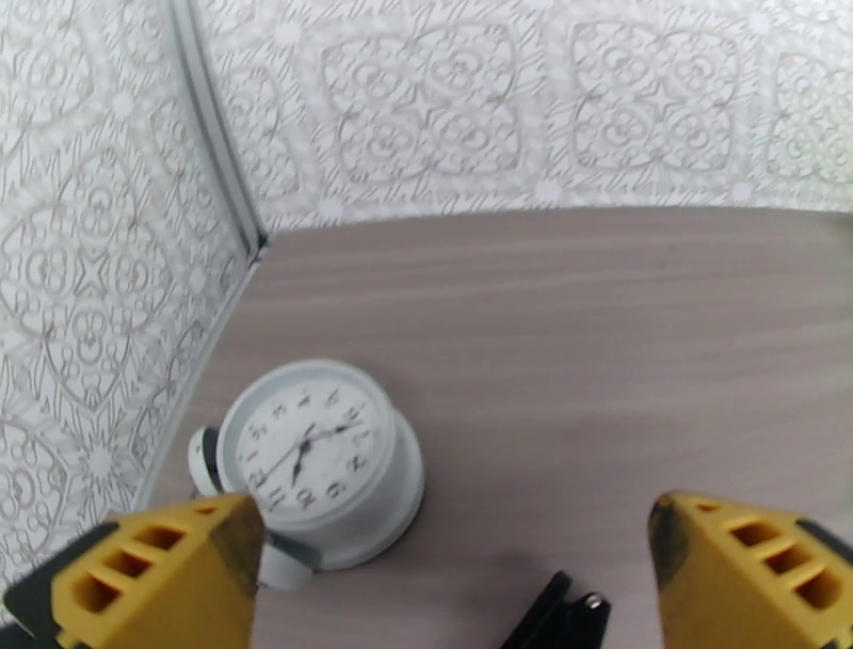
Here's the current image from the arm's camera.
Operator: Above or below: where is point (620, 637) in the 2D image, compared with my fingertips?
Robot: Below.
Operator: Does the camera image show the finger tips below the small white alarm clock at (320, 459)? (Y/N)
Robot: Y.
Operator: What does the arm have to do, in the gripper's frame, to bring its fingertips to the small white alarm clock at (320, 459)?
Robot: 66 millimeters to the left, 81 millimeters down, 95 millimeters forward.
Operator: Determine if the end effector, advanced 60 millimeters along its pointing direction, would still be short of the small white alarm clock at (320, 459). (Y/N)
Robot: Y.
